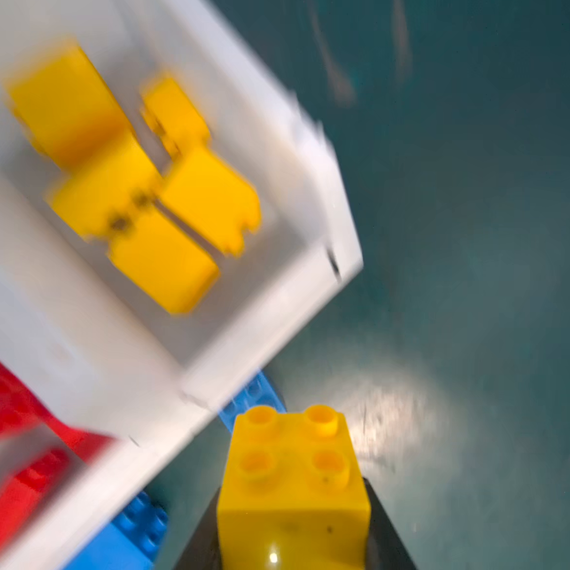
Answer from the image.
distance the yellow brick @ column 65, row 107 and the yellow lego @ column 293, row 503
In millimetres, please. 181 mm.
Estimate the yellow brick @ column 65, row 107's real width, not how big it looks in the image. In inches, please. 1.6 in.
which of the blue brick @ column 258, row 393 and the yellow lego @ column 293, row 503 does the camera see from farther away The blue brick.
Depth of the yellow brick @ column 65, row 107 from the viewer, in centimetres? 15.2 cm.
